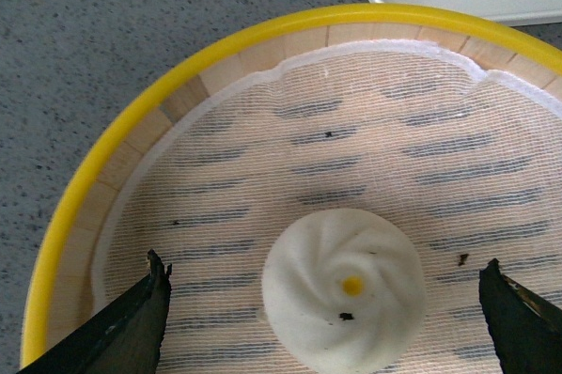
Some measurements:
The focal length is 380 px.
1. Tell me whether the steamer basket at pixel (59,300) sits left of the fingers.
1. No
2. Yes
2
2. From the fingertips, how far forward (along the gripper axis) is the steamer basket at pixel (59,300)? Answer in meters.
0.009 m
